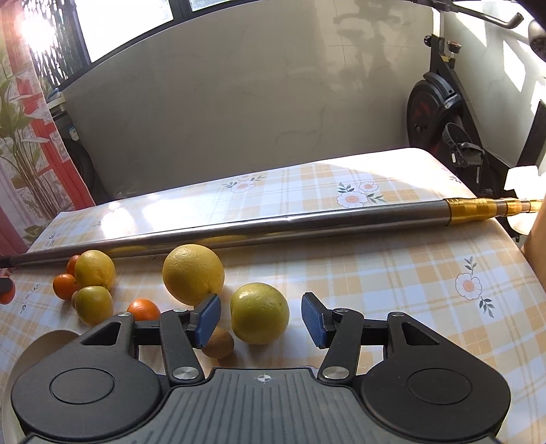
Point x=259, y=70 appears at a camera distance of 1.080 metres.
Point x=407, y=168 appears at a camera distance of 0.340 metres.
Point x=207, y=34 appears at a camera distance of 0.955 metres.
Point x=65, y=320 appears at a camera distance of 0.254 metres.
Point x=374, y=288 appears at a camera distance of 0.205 metres.
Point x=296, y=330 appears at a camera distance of 0.195 metres.
